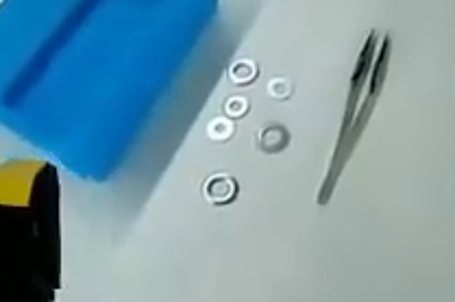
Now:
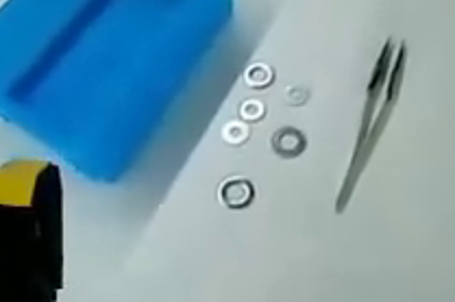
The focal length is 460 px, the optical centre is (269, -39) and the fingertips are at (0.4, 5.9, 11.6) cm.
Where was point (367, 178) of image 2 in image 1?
[351, 170]
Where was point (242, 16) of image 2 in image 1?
[227, 12]
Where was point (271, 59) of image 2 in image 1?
[254, 55]
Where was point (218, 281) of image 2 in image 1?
[205, 276]
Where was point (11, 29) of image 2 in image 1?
[2, 34]
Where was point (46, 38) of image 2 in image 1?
[37, 41]
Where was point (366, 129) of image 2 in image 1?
[349, 122]
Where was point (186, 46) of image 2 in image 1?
[170, 44]
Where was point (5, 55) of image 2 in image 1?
out of view
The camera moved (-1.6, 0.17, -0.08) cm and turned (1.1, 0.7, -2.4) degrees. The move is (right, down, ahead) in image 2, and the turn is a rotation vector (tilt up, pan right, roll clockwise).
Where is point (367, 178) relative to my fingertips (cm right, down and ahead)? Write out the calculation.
Same point in image 1: (351, 170)
Lens distortion: too large to triangulate
Estimated depth ≈ 22.4 cm
Right of the camera ≈ 5.3 cm
Down from the camera ≈ 11.8 cm
Offset = (right, down, depth) − fingertips = (5.3, 11.8, 22.4) − (0.4, 5.9, 11.6) = (4.9, 5.9, 10.8) cm
Between the fingers? no
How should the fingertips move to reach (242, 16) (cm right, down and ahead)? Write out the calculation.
Same point in image 1: (227, 12)
Lens distortion: small
Without the rotation = (227, 12) rotated by (-1.1, -0.7, 2.4) degrees = (219, 19)
Parallax in x = 219 − 242 = -23 px
Pixels from centre = 219 − 269 = -50 px
Depth = (focal length × move right − pixels from centre × move ahead) ÷ parallax = (460 × (-1.6) − (-50) × (-0.08)) ÷ (-23) = (-736 − 4) ÷ (-23) = -740 ÷ (-23) = 32.2 cm
Right of the camera = (x − centre x) × depth ÷ focal length = (242 − 269) × 32.2 ÷ 460 = -1.9 cm
Down from the camera = (y − centre y) × depth ÷ focal length = (16 − (-39)) × 32.2 ÷ 460 = 3.9 cm
Offset = (right, down, depth) − fingertips = (-1.9, 3.9, 32.2) − (0.4, 5.9, 11.6) = (-2.3, -2.0, 20.6) cm
Between the fingers? no
